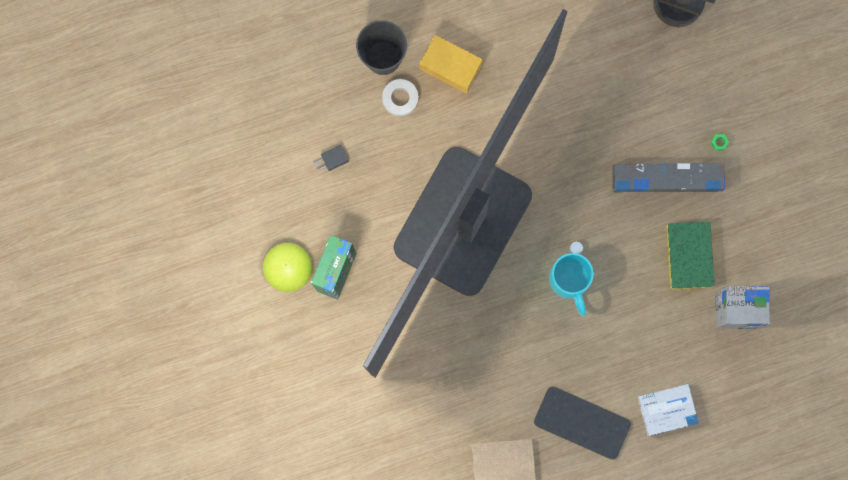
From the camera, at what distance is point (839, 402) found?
342.4 centimetres

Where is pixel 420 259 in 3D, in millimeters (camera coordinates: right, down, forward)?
(-6, 33, 3446)

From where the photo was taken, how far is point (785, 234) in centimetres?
345.5

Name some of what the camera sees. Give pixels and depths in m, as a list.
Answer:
- box [669,177]: 3.432 m

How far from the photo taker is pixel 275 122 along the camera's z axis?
3.484 metres

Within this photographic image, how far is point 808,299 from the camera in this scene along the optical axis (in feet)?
11.297

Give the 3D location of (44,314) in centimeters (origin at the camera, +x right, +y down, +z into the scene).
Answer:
(-64.8, 12.7, 345.2)

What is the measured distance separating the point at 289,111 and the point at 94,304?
1.542 ft

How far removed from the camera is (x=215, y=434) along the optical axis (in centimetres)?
342.8

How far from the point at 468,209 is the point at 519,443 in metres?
0.455

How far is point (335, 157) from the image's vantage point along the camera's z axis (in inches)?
136.15

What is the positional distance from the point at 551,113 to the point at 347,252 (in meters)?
0.463

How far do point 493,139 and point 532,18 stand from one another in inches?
21.20

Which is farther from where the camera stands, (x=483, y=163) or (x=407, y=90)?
(x=407, y=90)

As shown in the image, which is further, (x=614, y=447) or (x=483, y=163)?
(x=614, y=447)

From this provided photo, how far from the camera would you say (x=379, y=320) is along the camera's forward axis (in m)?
3.446

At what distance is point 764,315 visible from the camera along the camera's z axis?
3310mm
